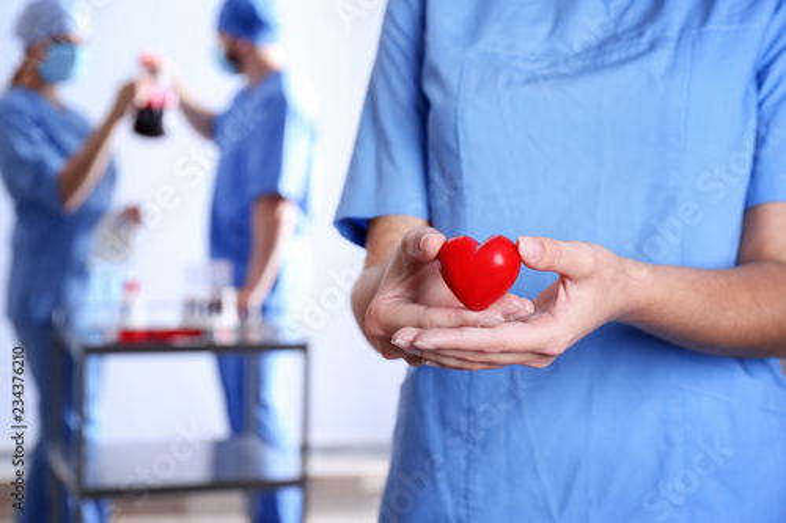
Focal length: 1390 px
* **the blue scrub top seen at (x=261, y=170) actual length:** 0.65 m
